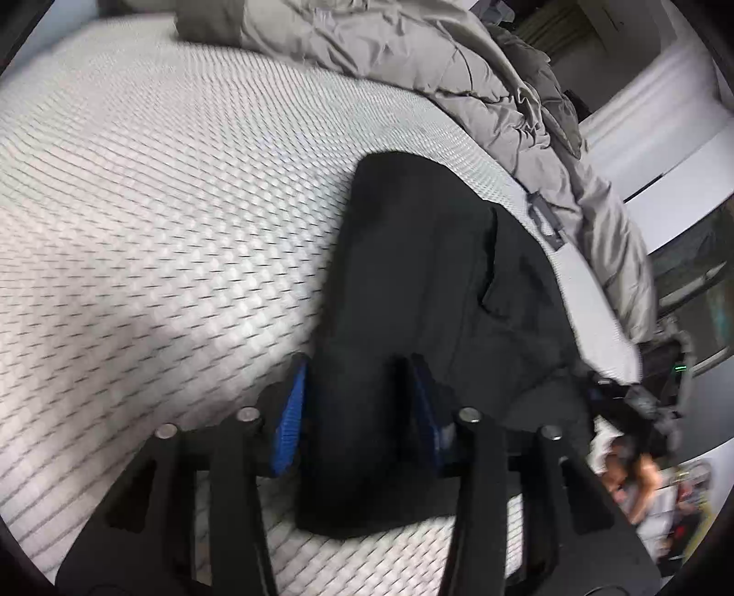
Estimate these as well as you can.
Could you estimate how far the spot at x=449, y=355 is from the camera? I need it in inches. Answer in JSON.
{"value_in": 5.7}

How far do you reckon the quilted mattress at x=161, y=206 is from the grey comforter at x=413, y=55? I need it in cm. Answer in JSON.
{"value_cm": 46.3}

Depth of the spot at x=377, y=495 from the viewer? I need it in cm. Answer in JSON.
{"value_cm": 9.3}

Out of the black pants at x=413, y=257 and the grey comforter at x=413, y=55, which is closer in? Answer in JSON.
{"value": "black pants"}

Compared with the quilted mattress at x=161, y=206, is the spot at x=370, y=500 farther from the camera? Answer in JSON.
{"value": false}

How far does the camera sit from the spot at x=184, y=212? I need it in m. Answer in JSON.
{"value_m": 0.141}

